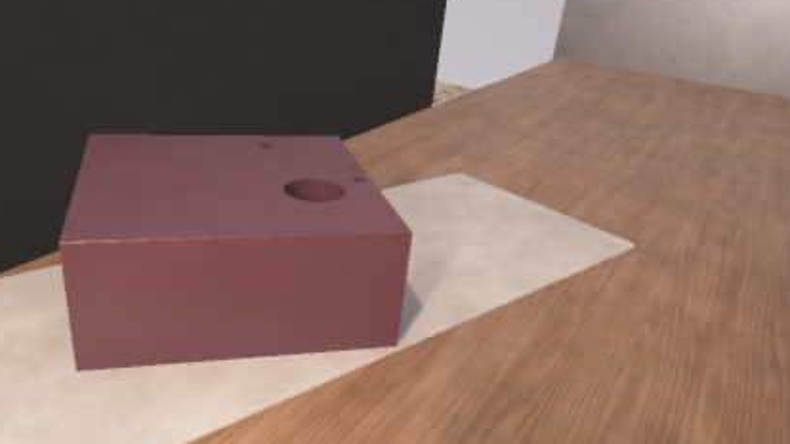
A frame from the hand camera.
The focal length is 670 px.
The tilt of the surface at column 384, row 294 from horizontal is 90 degrees.
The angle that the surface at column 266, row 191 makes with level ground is 0 degrees.
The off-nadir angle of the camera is 67 degrees.
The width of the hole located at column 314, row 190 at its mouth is 0.040 m.
